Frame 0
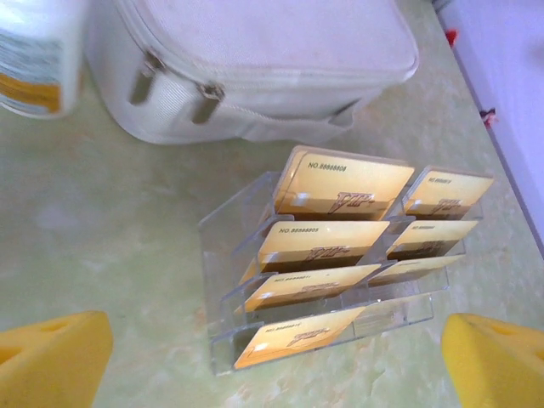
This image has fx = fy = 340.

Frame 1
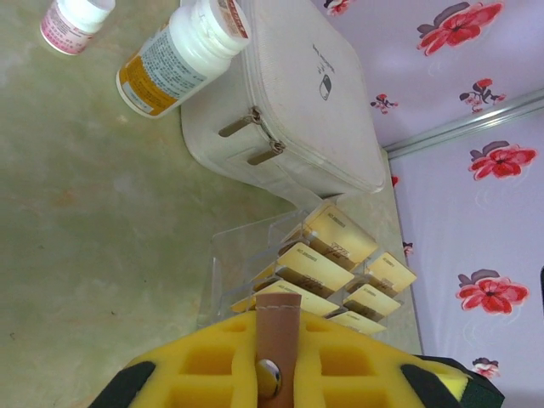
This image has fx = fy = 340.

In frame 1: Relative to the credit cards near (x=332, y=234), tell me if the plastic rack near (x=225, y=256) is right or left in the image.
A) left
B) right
A) left

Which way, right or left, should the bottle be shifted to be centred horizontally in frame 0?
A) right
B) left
A) right

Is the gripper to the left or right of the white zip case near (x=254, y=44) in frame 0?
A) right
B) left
A) right

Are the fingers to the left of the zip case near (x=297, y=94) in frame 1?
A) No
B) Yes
B) Yes

